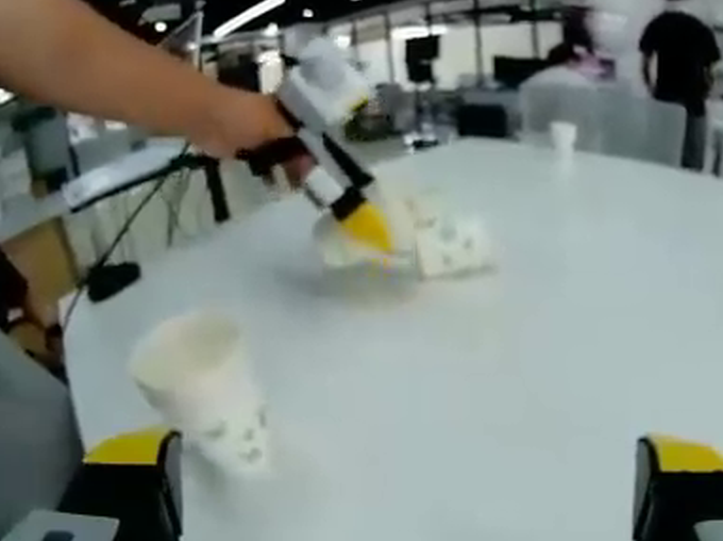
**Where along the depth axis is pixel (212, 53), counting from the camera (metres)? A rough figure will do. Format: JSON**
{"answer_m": 5.09}

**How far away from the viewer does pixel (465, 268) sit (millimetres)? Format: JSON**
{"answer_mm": 427}

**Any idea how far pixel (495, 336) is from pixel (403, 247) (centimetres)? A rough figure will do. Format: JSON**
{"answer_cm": 12}

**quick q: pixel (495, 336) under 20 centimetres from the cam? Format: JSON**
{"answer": false}

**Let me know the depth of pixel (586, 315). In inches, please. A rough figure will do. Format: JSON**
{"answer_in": 13}

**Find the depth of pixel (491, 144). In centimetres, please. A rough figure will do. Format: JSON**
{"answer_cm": 110}

